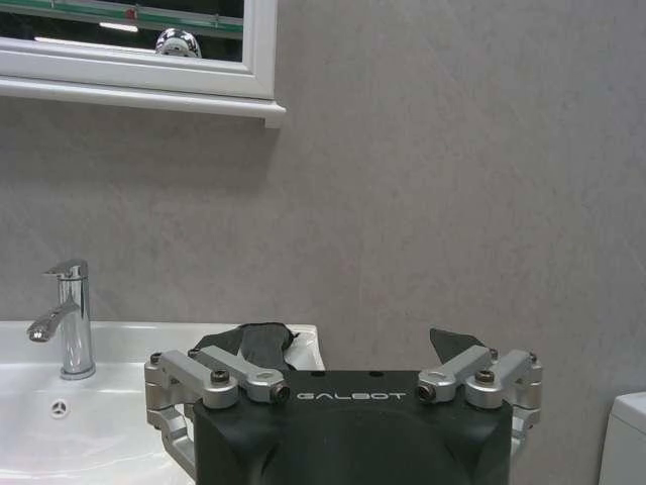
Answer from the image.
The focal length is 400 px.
Q1. Checking: how far is the spot at (387, 323) from the spot at (67, 172), in cm?
A1. 64.7

Q2. What is the depth separation between the spot at (75, 86) and the spot at (514, 282), the farther of the two, in cm?
A2. 26.2

Q3. Find the distance between the spot at (67, 172) and the camera. Measure in cm.
A3. 67.2

